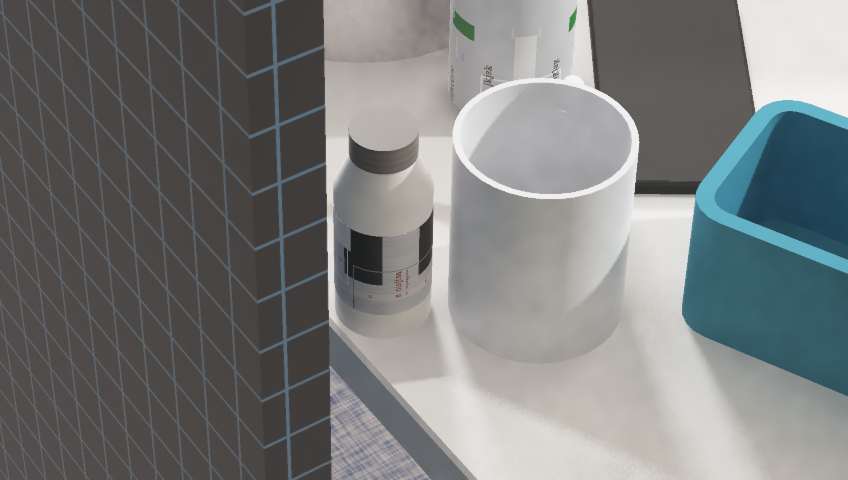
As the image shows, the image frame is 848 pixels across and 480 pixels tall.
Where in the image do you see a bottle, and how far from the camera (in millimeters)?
(383,226), 1008 millimeters

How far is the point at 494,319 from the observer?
103.3 centimetres

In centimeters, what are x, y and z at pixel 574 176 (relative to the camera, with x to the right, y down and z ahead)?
(6.8, -2.9, 106.6)

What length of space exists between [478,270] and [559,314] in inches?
1.58

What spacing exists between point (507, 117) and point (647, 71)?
0.530 feet

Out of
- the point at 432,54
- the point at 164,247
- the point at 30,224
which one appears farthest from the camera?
the point at 432,54

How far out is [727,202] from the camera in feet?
3.443

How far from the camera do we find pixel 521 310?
1.023 metres

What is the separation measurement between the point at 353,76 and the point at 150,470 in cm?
52.3

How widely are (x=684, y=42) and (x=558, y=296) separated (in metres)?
0.234

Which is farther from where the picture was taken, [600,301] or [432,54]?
[432,54]

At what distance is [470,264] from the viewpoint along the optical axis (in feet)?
3.359

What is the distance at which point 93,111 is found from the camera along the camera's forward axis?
612 mm

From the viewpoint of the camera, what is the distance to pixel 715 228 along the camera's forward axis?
3.329ft

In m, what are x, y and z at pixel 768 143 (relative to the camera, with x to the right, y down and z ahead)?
(0.156, -0.044, 1.073)

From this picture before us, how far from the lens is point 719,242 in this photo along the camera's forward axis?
1018mm

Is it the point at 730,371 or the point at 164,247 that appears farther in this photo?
the point at 730,371

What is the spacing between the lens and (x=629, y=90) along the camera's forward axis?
1.172 meters
